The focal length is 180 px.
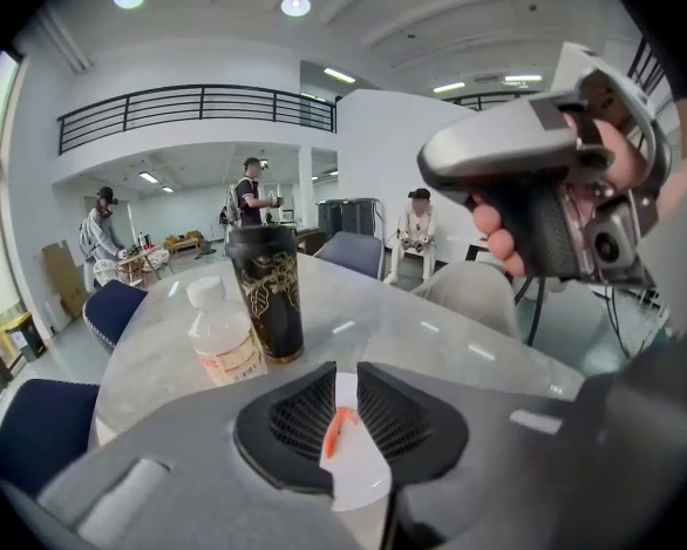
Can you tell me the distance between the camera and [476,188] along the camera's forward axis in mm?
136

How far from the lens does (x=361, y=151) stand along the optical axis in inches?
130.27

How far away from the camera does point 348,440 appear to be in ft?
0.480

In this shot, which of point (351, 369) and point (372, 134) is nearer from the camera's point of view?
point (351, 369)

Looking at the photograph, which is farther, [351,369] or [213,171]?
[213,171]

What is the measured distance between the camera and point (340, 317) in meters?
0.365

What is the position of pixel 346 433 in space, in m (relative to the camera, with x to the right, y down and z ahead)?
(0.002, 0.171, 0.153)

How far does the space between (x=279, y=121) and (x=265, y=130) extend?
1.511 ft

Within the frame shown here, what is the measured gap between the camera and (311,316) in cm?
37.2

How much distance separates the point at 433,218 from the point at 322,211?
2512mm

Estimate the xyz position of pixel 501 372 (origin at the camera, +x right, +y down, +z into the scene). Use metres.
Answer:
(0.244, 0.152, 0.197)

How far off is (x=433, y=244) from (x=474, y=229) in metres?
0.990

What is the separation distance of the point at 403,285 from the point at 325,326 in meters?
2.001

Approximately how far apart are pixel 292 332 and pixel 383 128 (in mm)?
3883

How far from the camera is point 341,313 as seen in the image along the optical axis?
14.82 inches

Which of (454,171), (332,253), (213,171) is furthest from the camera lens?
(213,171)

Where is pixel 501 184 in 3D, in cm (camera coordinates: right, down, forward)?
(15.9, -9.3, 13.2)

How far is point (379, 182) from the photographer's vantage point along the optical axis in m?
3.217

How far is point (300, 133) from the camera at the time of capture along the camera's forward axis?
326.0 centimetres

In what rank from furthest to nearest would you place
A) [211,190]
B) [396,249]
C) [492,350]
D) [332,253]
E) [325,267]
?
1. [211,190]
2. [396,249]
3. [332,253]
4. [325,267]
5. [492,350]

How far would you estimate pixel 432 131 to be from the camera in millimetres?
2142

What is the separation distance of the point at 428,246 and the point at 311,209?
9.985ft

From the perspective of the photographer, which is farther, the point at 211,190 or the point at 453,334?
the point at 211,190
